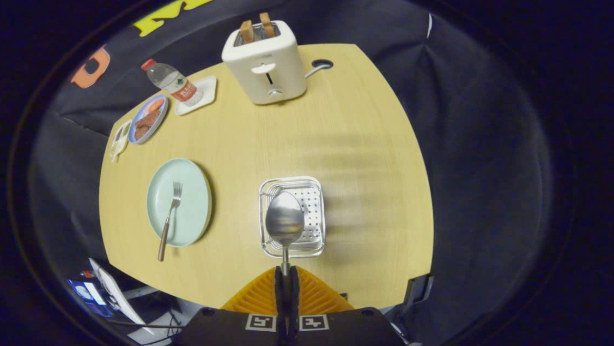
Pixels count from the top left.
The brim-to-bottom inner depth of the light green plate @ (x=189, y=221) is 21 mm.
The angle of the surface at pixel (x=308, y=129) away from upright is 90°.
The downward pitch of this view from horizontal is 76°.
